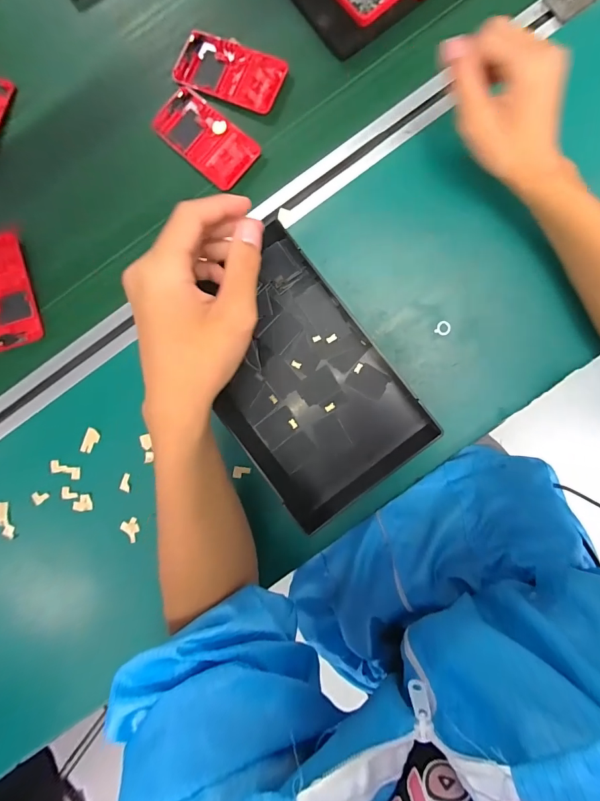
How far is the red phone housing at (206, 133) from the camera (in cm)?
42.4
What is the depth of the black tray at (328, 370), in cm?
40.4
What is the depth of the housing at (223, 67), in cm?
42.6
